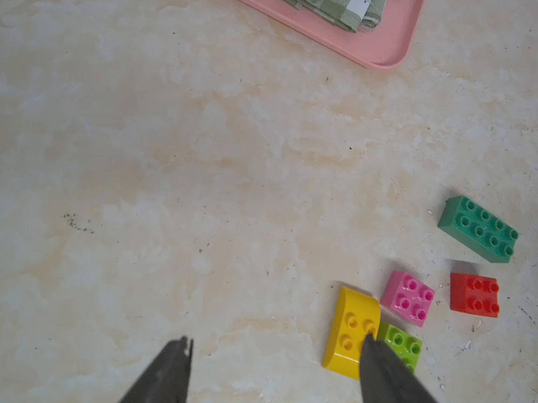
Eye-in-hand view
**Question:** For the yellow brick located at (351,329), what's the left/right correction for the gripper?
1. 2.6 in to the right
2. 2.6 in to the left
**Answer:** 1

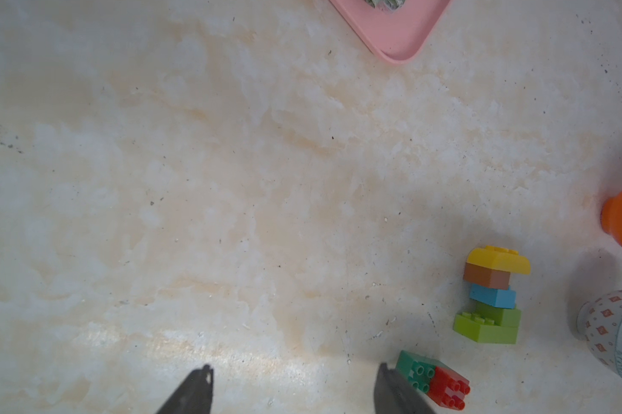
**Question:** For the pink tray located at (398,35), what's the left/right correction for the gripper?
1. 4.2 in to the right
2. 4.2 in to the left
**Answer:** 1

